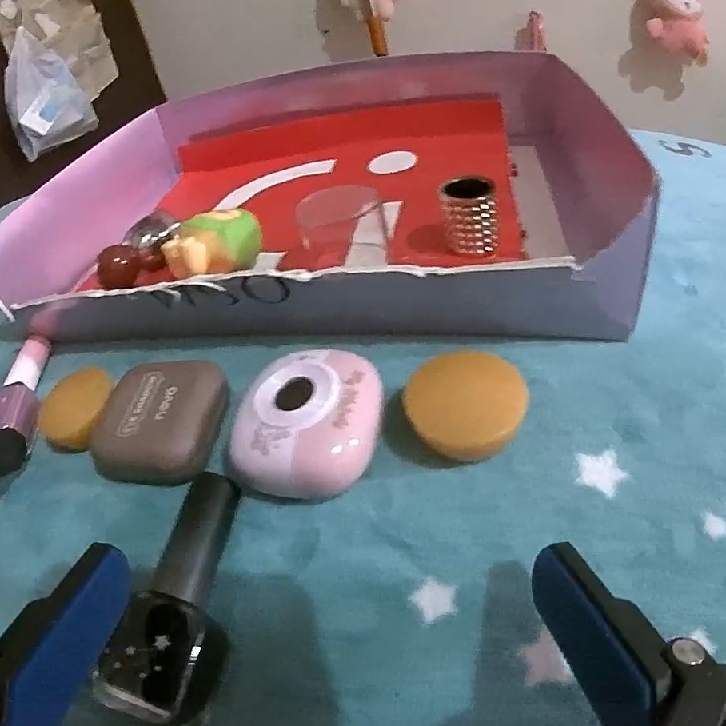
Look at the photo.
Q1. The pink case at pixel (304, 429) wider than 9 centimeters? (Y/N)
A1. N.

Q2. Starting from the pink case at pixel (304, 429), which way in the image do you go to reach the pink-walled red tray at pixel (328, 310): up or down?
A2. Up.

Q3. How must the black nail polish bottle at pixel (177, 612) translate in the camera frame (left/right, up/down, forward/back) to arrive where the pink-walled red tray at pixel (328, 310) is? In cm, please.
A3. Right: 3.8 centimeters; up: 8.7 centimeters; forward: 6.5 centimeters.

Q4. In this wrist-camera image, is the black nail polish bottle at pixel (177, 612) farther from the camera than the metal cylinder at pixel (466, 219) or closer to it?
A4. Closer.

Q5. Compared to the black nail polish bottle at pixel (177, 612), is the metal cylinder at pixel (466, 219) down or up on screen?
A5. Up.

